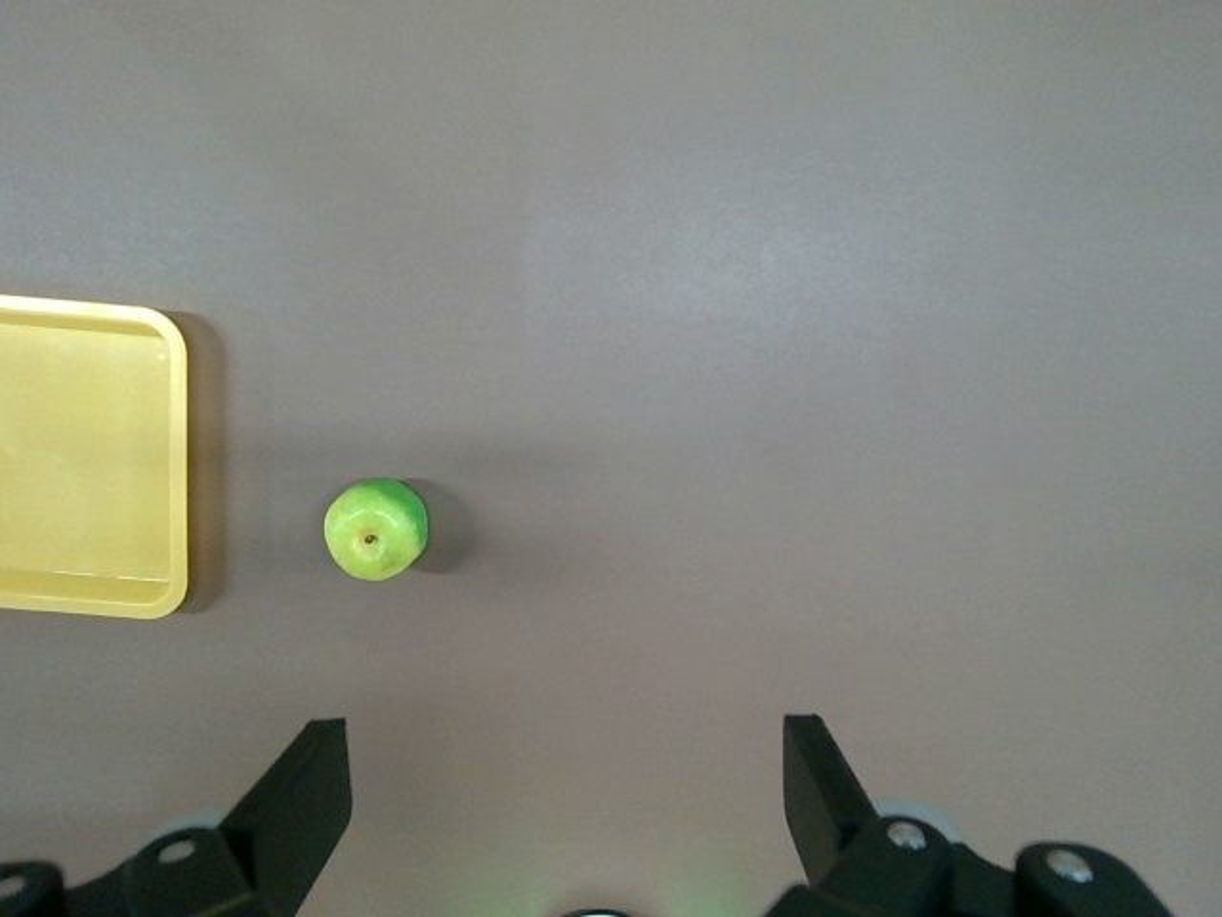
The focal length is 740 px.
### gripper aperture needed for the apple? Roughly is fine.
~3 inches.

### i need the depth for the apple
Roughly is fine.
~23 inches.

### need distance the apple @ (377, 530) to the tray @ (168, 461)
Roughly is fine.
~8 inches.

